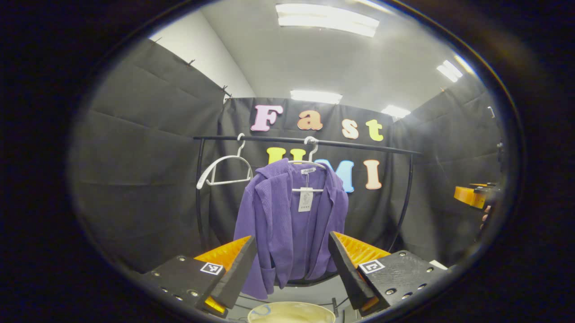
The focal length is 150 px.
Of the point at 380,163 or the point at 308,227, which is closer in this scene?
the point at 308,227

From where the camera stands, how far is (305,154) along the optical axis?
1269 millimetres

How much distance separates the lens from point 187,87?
2.851 ft

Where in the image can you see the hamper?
(290, 312)

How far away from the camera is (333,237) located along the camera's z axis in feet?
0.438

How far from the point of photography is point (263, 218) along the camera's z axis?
38.1 centimetres

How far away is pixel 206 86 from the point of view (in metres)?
1.108

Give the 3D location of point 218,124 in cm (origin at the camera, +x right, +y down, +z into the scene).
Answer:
(-70.4, -46.5, 132.3)

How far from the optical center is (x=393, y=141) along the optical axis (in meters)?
1.044

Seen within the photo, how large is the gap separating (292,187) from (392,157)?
1.074 m

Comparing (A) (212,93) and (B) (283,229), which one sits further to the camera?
(A) (212,93)

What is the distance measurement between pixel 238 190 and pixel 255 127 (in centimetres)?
69.1

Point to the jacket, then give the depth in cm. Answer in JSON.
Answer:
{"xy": [289, 224], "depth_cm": 41.4}

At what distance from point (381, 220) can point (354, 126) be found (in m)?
1.022

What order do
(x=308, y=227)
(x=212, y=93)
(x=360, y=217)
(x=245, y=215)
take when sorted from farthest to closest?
(x=212, y=93) > (x=360, y=217) > (x=308, y=227) > (x=245, y=215)

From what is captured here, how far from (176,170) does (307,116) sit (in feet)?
4.244

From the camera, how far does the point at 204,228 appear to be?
95.7 centimetres

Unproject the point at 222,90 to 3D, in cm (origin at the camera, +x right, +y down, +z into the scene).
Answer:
(-76.2, -99.7, 136.8)

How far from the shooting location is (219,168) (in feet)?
3.818
